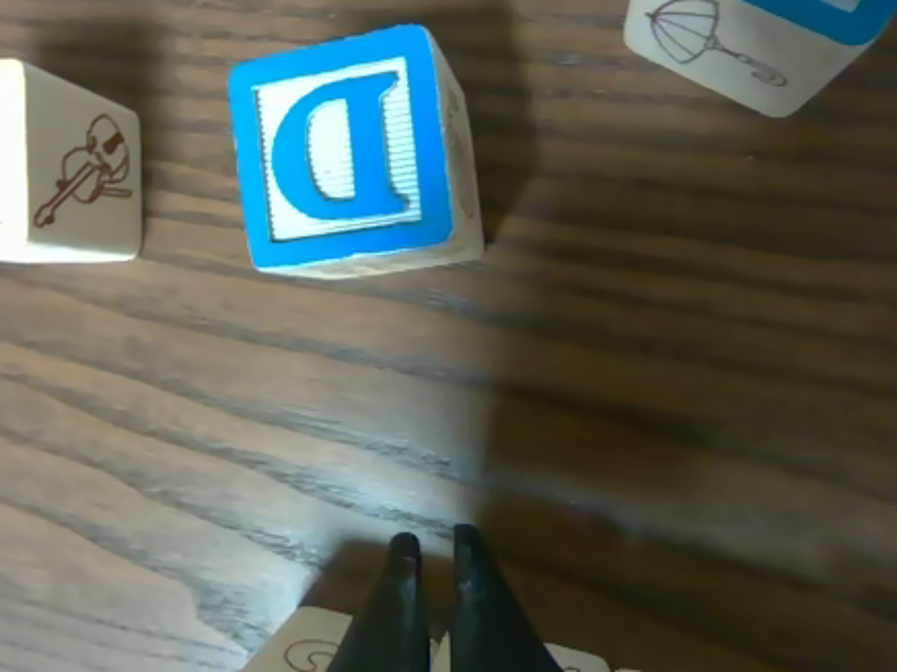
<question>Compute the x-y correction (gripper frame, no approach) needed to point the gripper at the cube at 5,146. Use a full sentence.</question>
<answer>It's 6.5 centimeters to the left and 5.6 centimeters up in the gripper's frame.</answer>
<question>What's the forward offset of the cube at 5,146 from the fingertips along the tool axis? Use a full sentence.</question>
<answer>The axial distance from the jaws to the cube at 5,146 is 3.6 centimeters.</answer>
